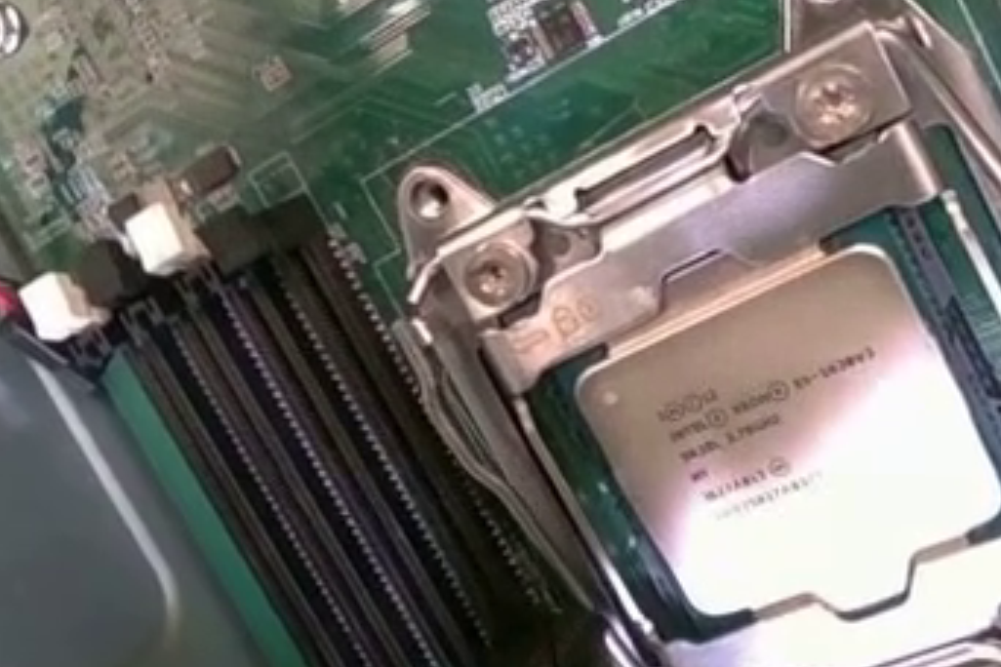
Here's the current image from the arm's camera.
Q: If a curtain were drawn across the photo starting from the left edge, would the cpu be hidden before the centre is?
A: no
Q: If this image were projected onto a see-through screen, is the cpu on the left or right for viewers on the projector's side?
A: right
